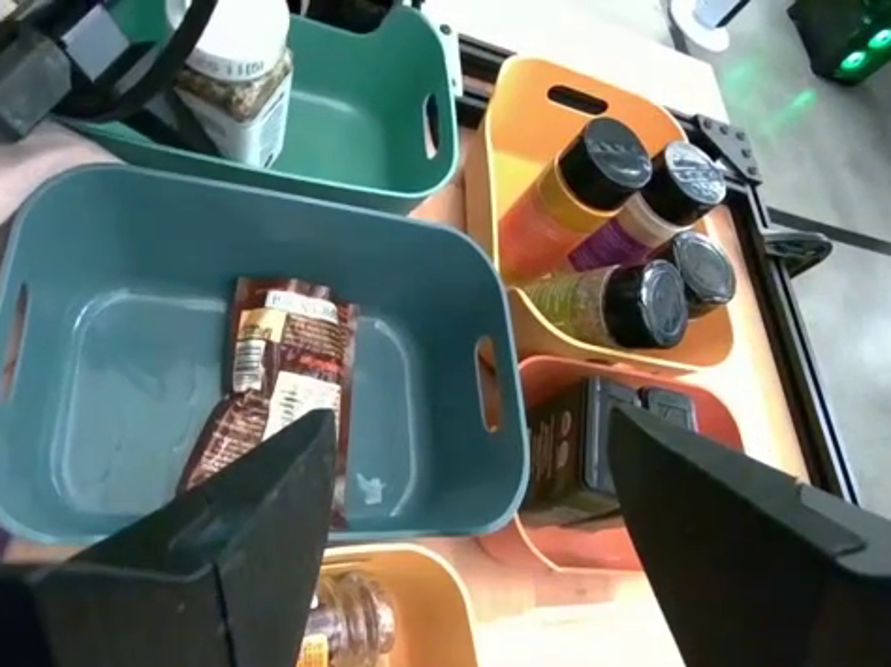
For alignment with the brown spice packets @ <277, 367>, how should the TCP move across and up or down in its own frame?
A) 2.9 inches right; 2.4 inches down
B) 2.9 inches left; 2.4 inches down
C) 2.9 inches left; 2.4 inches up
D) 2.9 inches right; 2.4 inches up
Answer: B)
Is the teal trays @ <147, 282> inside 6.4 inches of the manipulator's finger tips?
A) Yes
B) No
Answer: B)
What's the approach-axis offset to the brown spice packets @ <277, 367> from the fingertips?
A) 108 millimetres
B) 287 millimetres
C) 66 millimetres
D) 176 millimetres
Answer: D)
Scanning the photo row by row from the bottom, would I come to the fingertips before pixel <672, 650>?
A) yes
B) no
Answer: B)
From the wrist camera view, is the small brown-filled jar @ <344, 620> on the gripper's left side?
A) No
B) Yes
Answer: B)
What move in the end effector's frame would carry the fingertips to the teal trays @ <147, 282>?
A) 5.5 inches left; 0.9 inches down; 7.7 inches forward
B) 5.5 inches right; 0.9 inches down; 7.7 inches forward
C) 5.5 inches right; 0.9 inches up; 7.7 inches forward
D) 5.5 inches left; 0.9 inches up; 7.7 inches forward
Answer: A)
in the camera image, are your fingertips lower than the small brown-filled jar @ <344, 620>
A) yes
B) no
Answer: B)
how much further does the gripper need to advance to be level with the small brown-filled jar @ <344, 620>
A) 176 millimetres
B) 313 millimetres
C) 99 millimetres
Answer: C)
